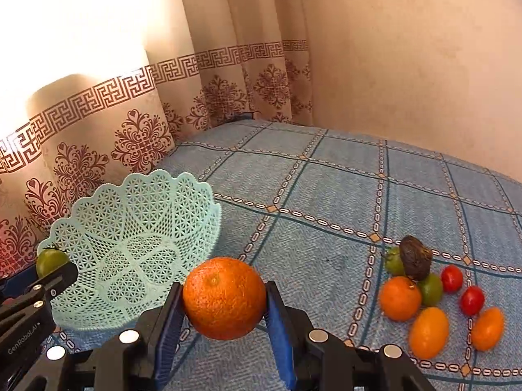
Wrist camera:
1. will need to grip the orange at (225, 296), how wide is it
1.4 in
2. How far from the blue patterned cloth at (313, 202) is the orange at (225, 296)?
9.1 in
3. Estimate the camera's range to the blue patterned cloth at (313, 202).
11.6 in
